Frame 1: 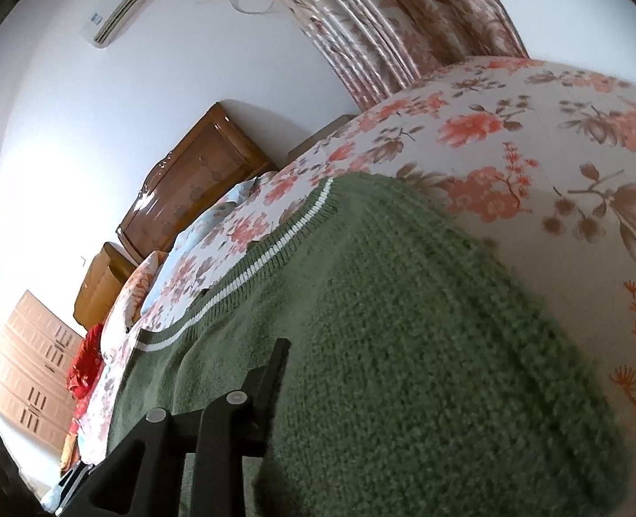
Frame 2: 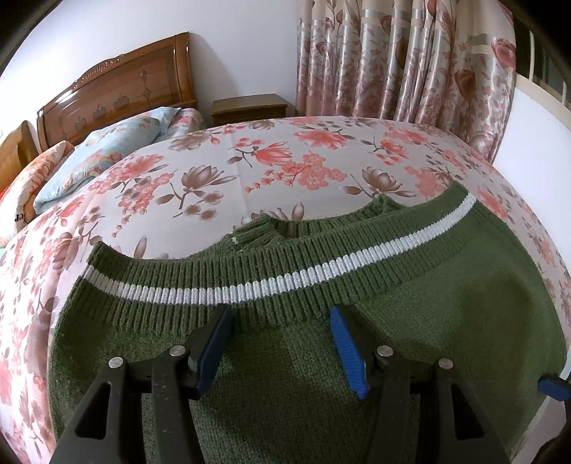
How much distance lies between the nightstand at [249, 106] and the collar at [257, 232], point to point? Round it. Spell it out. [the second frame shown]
One hundred thirty centimetres
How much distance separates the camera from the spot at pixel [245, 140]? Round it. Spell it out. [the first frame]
One hundred fifty-nine centimetres
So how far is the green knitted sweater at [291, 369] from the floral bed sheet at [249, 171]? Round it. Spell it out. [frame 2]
Twenty-one centimetres
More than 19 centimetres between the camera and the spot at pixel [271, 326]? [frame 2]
No
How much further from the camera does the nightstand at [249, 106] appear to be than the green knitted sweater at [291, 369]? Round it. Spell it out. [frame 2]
One hundred two centimetres
